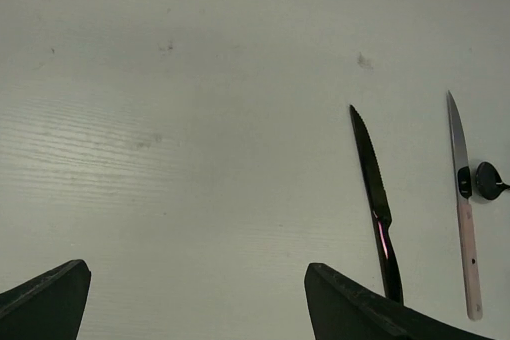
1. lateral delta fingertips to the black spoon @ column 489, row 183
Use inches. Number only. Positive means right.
11.2
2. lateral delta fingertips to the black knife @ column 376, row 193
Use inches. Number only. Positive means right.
6.3
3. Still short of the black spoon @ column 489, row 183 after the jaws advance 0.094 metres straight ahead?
yes
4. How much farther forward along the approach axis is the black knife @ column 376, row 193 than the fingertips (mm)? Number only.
174
